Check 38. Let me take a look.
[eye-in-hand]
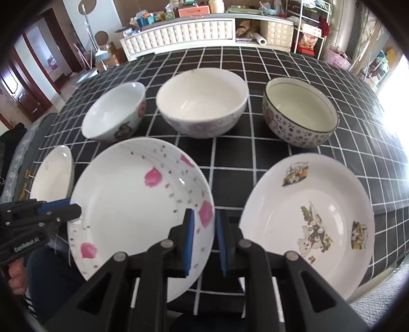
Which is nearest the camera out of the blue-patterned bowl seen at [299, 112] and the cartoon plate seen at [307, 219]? The cartoon plate
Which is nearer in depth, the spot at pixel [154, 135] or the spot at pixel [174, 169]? The spot at pixel [174, 169]
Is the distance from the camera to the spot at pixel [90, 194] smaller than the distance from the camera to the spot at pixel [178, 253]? No
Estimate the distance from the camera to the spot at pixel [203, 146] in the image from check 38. Roughly 7.7 inches
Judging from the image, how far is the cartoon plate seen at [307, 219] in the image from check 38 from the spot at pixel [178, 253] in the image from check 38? Roughly 5.5 inches
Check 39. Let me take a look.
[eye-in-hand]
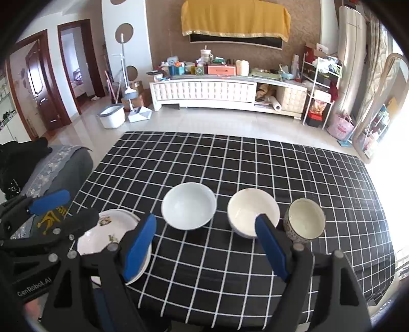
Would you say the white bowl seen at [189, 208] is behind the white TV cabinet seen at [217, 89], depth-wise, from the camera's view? No
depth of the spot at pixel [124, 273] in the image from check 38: Roughly 2.1 inches
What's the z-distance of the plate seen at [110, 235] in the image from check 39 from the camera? Roughly 11.5 inches
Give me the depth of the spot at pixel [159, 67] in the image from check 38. Roughly 12.5 inches
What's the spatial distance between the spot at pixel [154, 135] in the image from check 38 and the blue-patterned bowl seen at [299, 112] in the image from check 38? Roughly 8.4 inches
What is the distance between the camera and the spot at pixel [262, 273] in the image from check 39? Roughly 10.1 inches
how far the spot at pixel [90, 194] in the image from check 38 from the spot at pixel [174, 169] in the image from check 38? Roughly 4.8 inches
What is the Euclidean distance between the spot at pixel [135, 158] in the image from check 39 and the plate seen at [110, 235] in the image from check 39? Roughly 11.4 inches
